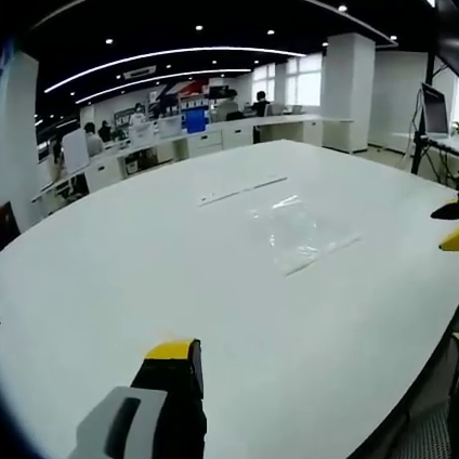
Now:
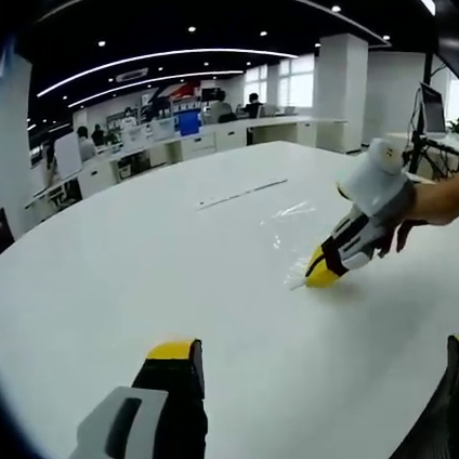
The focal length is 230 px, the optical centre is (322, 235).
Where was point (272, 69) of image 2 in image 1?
[280, 68]
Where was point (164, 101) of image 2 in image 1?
[172, 98]
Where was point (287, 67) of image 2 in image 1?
[295, 66]
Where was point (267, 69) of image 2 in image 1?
[275, 68]
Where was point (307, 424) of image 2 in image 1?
[284, 406]
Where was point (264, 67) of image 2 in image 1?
[272, 66]
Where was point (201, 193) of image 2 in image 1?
[204, 189]
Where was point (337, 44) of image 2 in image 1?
[344, 44]
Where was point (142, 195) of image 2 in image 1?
[147, 190]
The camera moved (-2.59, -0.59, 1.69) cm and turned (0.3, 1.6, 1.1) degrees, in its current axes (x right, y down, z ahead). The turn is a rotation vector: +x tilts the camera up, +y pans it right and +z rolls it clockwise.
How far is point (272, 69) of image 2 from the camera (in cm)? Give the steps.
In image 1: (280, 68)
Lens distortion: too large to triangulate
Depth by eye ≈ 499.5 cm
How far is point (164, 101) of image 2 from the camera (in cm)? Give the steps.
In image 1: (172, 98)
Lens distortion: too large to triangulate
Depth by eye ≈ 381.3 cm
